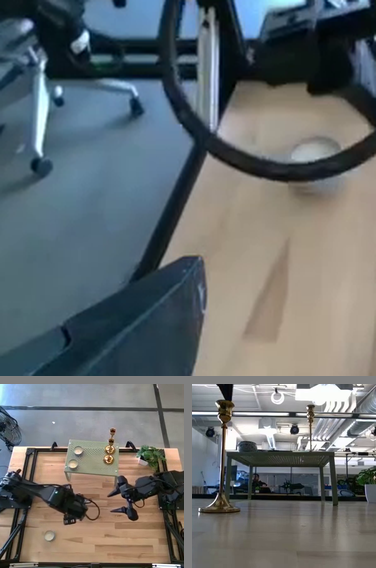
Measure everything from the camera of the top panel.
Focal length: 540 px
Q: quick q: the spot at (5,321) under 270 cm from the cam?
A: Yep
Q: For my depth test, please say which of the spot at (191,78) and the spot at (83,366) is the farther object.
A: The spot at (191,78)
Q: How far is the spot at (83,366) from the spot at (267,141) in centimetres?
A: 57.8 cm
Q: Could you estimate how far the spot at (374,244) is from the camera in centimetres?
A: 49.4 cm
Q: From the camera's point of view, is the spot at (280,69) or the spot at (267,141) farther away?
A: The spot at (267,141)
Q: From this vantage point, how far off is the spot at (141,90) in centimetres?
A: 224.4 cm
